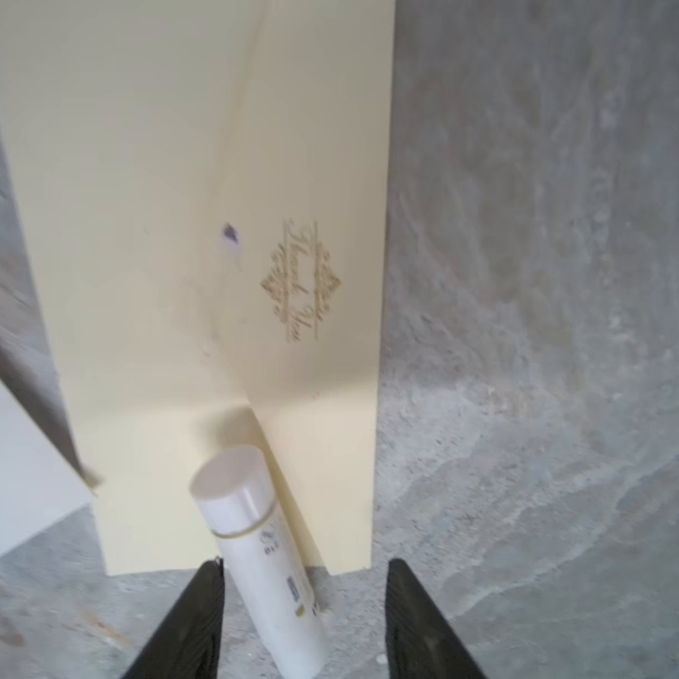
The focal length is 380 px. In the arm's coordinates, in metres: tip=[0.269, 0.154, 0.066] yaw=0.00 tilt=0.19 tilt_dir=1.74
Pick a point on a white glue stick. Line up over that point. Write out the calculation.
White glue stick: pixel (260, 547)
Spot straight below the gripper: (296, 468)
Gap right in the picture ≈ -0.011 m
Gap up in the picture ≈ -0.012 m
Picture right, in the arm's axes = (cos(yaw), sin(yaw)) = (cos(0.00), sin(0.00)) = (1.000, 0.000)
Picture up, in the arm's axes = (-sin(yaw), cos(yaw)) = (0.000, 1.000)
Move = gap right · picture right + gap up · picture up = -0.011 · (1.000, 0.000) + (-0.012) · (0.000, 1.000) = (-0.011, -0.012) m
Goal = tip + move = (0.269, 0.154) + (-0.011, -0.012) = (0.258, 0.142) m
Distance to move = √((-0.011)² + (-0.012)²) = 0.016 m
Lined up before moving (within 0.02 m)? 0.016 < 0.02, so yes
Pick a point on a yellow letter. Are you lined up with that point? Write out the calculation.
Yellow letter: pixel (155, 236)
Spot straight below the gripper: (296, 468)
Gap right in the picture ≈ -0.044 m
Gap up in the picture ≈ 0.078 m
Picture right, in the arm's axes = (cos(yaw), sin(yaw)) = (cos(0.00), sin(0.00)) = (1.000, 0.000)
Picture up, in the arm's axes = (-sin(yaw), cos(yaw)) = (0.000, 1.000)
Move = gap right · picture right + gap up · picture up = -0.044 · (1.000, 0.000) + 0.078 · (0.000, 1.000) = (-0.044, 0.078) m
Goal = tip + move = (0.269, 0.154) + (-0.044, 0.078) = (0.225, 0.232) m
Distance to move = √((-0.044)² + 0.078²) = 0.090 m
Lined up (within 0.02 m)? 0.090 ≥ 0.02, so no
